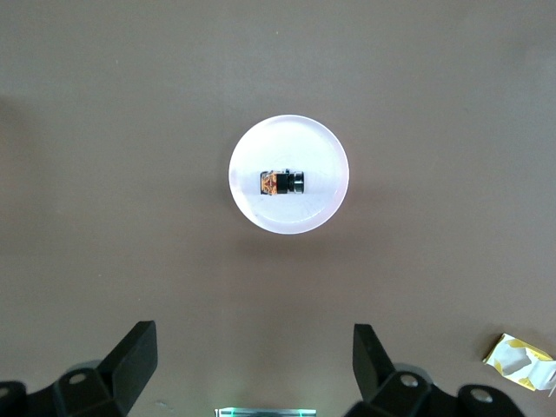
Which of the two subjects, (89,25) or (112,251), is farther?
(112,251)

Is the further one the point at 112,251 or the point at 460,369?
the point at 460,369

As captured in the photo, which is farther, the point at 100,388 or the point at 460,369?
the point at 460,369

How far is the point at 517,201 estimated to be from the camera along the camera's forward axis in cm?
54.2

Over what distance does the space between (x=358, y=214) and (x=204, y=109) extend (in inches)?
11.47

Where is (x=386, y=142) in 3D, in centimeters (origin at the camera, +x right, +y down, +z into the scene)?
(16.4, -10.4, 51.9)

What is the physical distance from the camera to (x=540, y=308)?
590 millimetres

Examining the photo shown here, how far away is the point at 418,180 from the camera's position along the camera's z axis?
53.3 centimetres

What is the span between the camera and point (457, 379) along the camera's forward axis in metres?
0.628

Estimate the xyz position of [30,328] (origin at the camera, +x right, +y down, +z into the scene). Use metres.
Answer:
(-0.450, 0.215, 0.601)

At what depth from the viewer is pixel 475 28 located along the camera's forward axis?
47.8 cm

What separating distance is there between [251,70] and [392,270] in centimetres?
39.5

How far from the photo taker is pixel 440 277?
1.888 feet

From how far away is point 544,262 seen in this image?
568 millimetres

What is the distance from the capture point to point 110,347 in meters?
0.611

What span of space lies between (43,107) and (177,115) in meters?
0.205

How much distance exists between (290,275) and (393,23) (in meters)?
0.417
